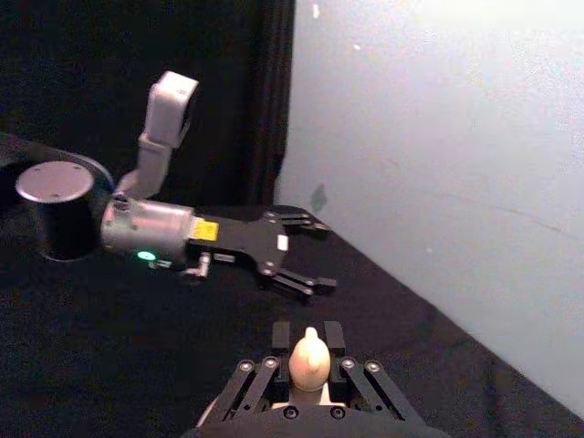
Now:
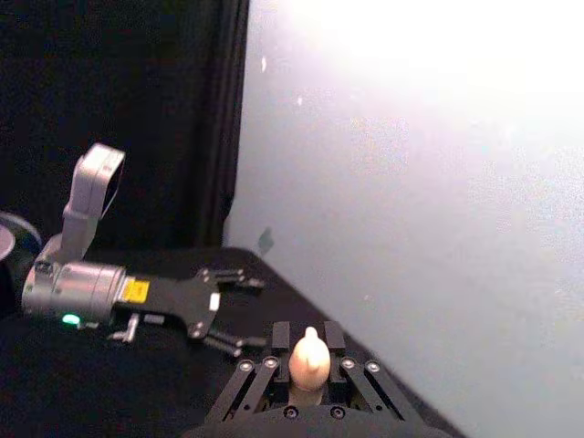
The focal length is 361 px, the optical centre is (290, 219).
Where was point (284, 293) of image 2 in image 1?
[339, 248]
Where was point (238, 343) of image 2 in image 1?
[309, 282]
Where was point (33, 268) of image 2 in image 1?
[110, 205]
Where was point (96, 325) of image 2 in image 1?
[168, 263]
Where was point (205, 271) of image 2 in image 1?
[271, 214]
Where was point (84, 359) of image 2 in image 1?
[154, 300]
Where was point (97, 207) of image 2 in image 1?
[172, 137]
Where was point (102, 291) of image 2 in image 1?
[175, 229]
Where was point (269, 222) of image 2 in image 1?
[322, 178]
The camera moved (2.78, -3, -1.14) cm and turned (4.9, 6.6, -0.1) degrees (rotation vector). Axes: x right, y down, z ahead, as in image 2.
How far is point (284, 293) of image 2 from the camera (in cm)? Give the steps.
Match in image 1: (339, 248)
Lens distortion: small
Corrected for the turn = (339, 248) rotated by (-4.9, -6.6, 0.1) degrees = (297, 279)
Parallax in y = 279 - 293 = -14 px
Pixels from centre = 279 - 219 = 60 px
Depth = (focal length · move down - pixels from centre · move ahead) / parallax = (361 · (-3) - 60 · (-1.14)) / (-14) = (-1083 - (-68.4)) / (-14) = -1014.6 / (-14) = 72.5 cm
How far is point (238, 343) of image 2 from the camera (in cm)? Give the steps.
Match in image 1: (309, 282)
Lens distortion: small
Corrected for the turn = (309, 282) rotated by (-4.9, -6.6, 0.1) degrees = (267, 314)
Parallax in x = 267 - 238 = 29 px
Pixels from centre = 267 - 290 = -23 px
Depth = (focal length · move right - pixels from centre · move ahead) / parallax = (361 · 2.78 - (-23) · (-1.14)) / 29 = (1003.58 - 26.22) / 29 = 977.36 / 29 = 33.7 cm
